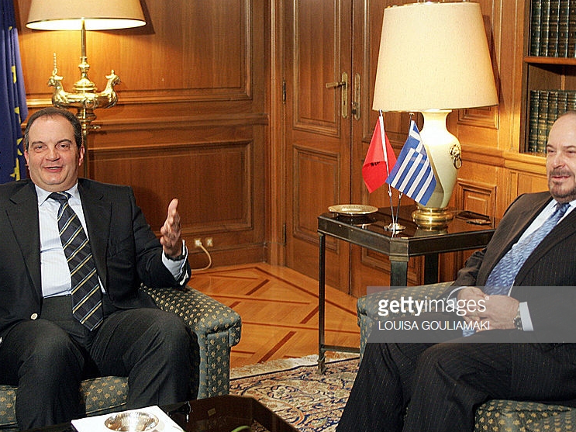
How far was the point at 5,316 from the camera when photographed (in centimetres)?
265

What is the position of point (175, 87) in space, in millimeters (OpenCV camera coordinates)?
(-647, -741, 5167)

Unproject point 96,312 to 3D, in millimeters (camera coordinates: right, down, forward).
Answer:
(-581, 294, 2716)

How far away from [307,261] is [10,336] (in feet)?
9.31

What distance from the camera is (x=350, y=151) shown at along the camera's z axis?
15.6 ft

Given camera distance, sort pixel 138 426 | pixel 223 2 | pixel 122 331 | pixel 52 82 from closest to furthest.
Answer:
pixel 138 426 < pixel 122 331 < pixel 52 82 < pixel 223 2

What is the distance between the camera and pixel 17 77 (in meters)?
4.45

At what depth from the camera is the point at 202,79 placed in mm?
5242

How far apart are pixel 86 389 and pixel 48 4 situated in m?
2.18

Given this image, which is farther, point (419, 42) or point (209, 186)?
point (209, 186)

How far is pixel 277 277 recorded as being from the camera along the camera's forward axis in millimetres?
5277

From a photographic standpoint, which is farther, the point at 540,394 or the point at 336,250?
the point at 336,250

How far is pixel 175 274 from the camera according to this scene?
9.23ft

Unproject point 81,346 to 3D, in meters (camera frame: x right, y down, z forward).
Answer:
(-0.62, 0.39, 2.67)

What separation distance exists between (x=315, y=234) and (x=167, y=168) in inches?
37.3

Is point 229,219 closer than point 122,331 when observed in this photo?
No

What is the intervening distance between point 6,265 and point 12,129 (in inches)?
75.3

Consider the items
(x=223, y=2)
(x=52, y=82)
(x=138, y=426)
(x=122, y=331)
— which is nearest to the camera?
(x=138, y=426)

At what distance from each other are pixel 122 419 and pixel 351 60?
2.97 meters

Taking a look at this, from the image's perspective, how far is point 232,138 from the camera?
5.40 metres

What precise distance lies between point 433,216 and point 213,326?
1116 millimetres

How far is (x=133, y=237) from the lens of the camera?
289 cm

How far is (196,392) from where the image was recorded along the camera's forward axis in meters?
2.65
